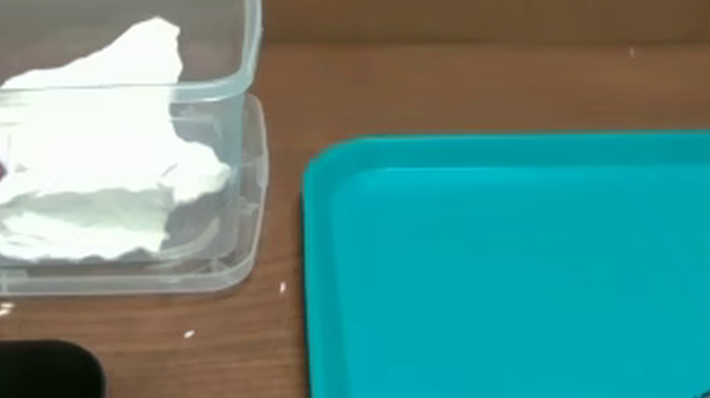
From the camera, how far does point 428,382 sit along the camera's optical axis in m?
0.321

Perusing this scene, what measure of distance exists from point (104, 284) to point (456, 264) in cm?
16.7

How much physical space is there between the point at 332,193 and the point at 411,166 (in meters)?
0.056

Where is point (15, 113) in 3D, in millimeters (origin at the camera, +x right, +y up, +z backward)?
(-137, 34, -305)

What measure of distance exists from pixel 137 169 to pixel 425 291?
5.61 inches

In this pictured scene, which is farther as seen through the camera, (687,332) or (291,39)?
(291,39)

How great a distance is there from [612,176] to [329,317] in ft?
0.671

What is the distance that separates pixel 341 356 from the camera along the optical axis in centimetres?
32.9

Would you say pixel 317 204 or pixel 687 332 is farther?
pixel 317 204

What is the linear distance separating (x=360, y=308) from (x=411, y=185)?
10.6cm

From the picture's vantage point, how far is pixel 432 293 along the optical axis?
0.366 m

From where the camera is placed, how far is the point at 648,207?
1.415 ft

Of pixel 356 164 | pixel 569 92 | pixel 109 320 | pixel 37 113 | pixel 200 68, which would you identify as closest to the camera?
pixel 37 113

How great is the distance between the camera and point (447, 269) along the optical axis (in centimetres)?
38.2

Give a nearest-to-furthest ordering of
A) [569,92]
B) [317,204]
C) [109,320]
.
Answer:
[109,320] → [317,204] → [569,92]

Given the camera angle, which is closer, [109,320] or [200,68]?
[109,320]

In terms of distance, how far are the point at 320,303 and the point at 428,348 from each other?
5.0 cm

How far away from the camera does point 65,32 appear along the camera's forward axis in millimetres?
471

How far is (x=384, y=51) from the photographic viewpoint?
0.603m

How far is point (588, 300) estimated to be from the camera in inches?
14.42

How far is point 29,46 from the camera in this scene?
1.560 feet

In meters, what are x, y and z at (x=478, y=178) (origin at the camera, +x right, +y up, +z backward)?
(0.070, 0.012, -0.450)

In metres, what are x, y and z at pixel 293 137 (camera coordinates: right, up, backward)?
(-0.039, 0.039, -0.486)
